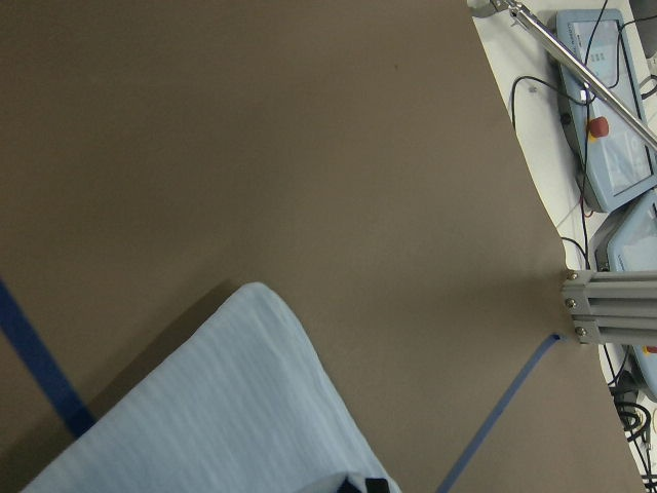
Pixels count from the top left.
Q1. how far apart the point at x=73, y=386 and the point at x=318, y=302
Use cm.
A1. Roughly 13.8 cm in a straight line.

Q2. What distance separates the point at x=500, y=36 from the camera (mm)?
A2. Depth: 631 mm.

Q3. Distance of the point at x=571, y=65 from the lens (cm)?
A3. The point at x=571, y=65 sits about 65.1 cm away.

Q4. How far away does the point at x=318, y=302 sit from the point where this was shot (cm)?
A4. Around 29.5 cm.

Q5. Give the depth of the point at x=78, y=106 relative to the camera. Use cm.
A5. It's about 22.4 cm away.

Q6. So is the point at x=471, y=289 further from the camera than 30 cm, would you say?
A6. Yes.

